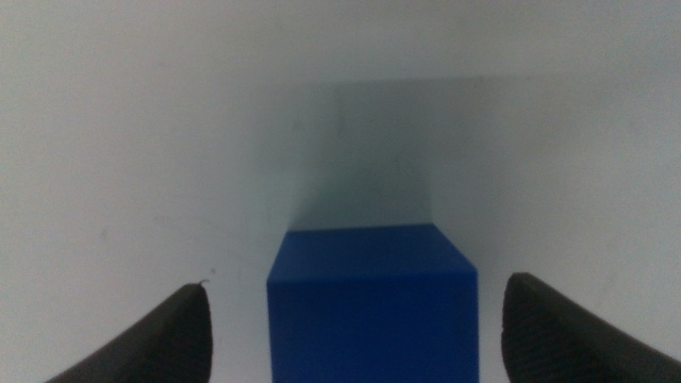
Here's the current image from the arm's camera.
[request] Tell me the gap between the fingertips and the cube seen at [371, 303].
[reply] 0.6 cm
